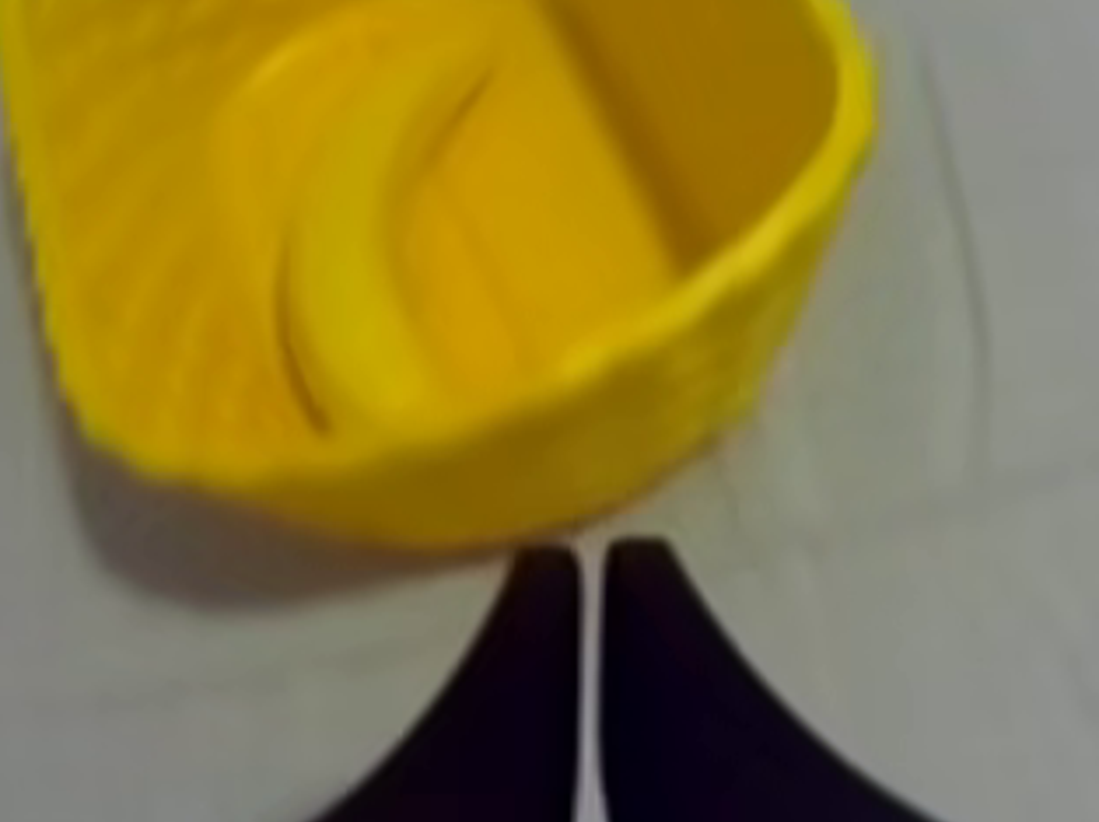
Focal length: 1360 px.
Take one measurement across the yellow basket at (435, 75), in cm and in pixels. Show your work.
Actual span ≈ 18.9 cm
Edges: (31, 230), (853, 25)
Span in the image = √((853 - 31)² + (230 - 25)²) = 847 px
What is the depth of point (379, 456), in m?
0.254
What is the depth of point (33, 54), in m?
0.343
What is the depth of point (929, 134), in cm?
41.9
